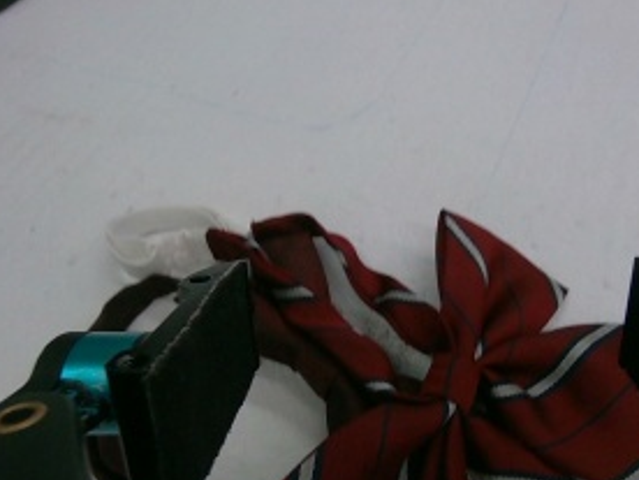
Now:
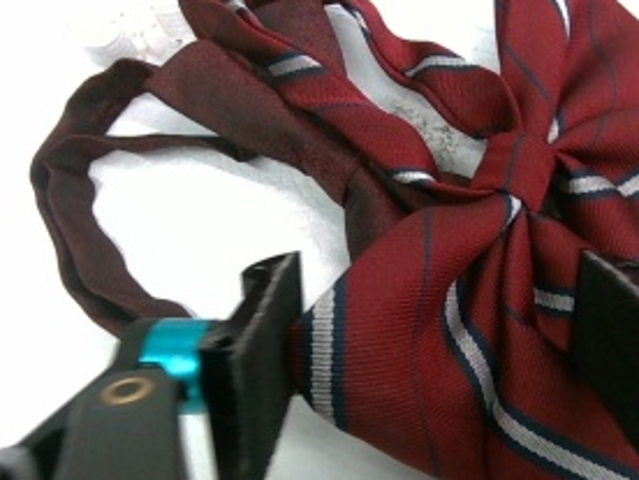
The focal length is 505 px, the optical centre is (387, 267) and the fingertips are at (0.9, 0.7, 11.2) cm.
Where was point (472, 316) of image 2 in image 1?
out of view
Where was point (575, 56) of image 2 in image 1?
[492, 297]
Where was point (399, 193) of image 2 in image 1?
[367, 395]
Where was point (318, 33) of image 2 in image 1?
[310, 265]
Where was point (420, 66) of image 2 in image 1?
[384, 297]
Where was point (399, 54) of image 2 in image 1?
[369, 284]
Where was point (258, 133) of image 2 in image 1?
[262, 340]
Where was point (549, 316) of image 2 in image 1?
out of view
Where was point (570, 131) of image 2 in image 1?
[490, 351]
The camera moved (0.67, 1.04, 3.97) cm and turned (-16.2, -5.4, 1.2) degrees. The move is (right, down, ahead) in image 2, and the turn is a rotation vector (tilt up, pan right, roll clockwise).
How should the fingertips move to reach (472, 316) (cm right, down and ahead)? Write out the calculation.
Same point in image 1: out of view, so can't triangulate
Depth by eye: about 9.6 cm
Right of the camera = (x - centre x) * depth / focal length = (472 - 387) * 9.6 / 505 = 1.6 cm
Down from the camera = (y - centre y) * depth / focal length = (316 - 267) * 9.6 / 505 = 0.9 cm
From the fingertips = (right, down, depth) - fingertips = (1.6, 0.9, 9.6) - (0.9, 0.7, 11.2) = (0.7, 0.2, -1.6) cm
Between the fingers? yes
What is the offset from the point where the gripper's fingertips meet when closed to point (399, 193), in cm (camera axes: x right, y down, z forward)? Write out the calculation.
Same point in image 1: (367, 395)
Lens distortion: small
With the camera's turn undone = (367, 395) rotated by (16.2, 5.4, -1.2) degrees = (416, 249)
Shift in y = 249 - 193 = 56 px
Pixels from centre = 249 - 267 = -18 px
Depth = (focal length * move down - pixels from centre * move ahead) / shift = (505 * 1.04 - (-18) * 3.97) / 56 = (525.2 - (-71.46)) / 56 = 596.66 / 56 = 10.7 cm
Right of the camera = (x - centre x) * depth / focal length = (399 - 387) * 10.7 / 505 = 0.3 cm
Down from the camera = (y - centre y) * depth / focal length = (193 - 267) * 10.7 / 505 = -1.6 cm
From the fingertips = (right, down, depth) - fingertips = (0.3, -1.6, 10.7) - (0.9, 0.7, 11.2) = (-0.6, -2.3, -0.5) cm
Between the fingers? no
